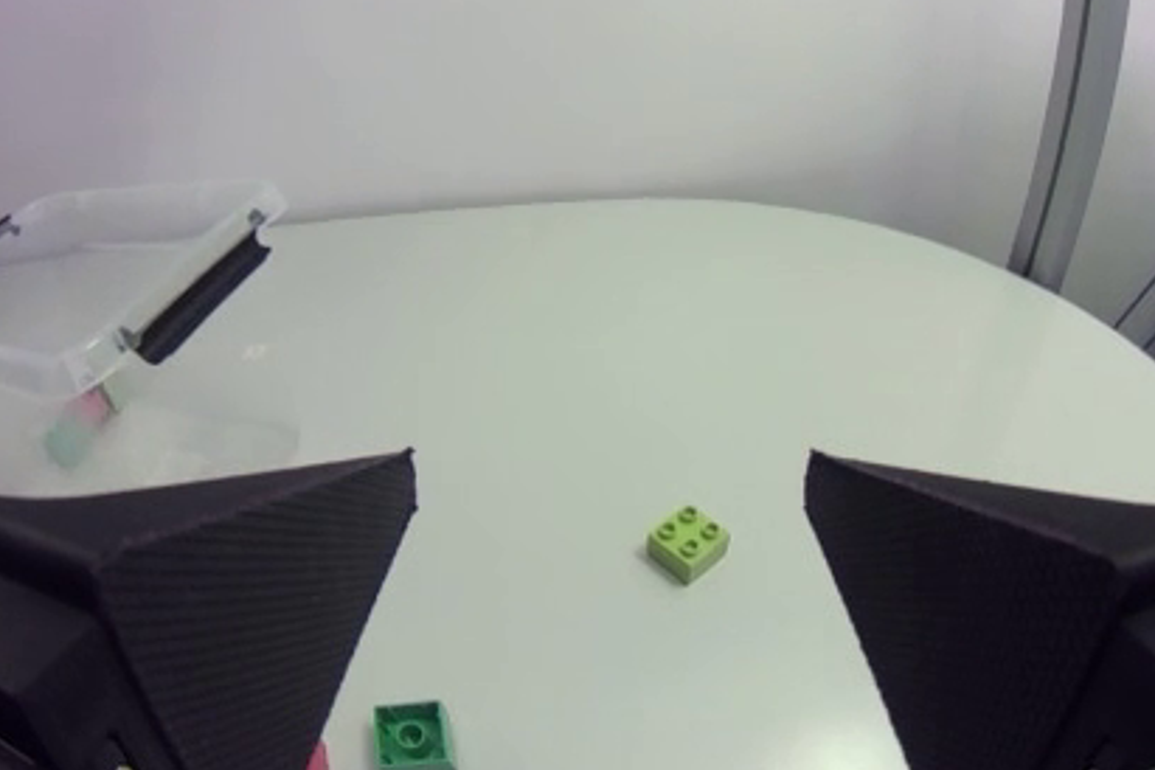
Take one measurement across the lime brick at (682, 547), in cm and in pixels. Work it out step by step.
True size ~ 3.8 cm
Opposite edges: (661, 569), (713, 517)
Size in the image = sqrt((713 - 661)**2 + (569 - 517)**2) = 74 px
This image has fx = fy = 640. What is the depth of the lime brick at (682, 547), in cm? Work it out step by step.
Distance from the camera = focal length * true size / size in the image = 640 * 3.8 / 74 = 32.9 cm
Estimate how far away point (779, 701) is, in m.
0.251
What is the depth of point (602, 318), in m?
0.524
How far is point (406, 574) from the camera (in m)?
0.313
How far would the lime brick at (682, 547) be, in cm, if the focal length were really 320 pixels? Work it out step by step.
Distance from the camera = focal length * true size / size in the image = 320 * 3.8 / 74 = 16.4 cm
